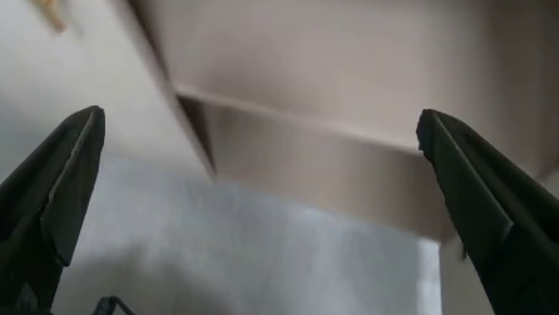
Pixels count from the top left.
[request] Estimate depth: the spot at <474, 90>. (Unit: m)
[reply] 0.449 m
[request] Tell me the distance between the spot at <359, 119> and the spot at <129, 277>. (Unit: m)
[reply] 0.562 m
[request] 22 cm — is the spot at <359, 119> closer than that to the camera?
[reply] No
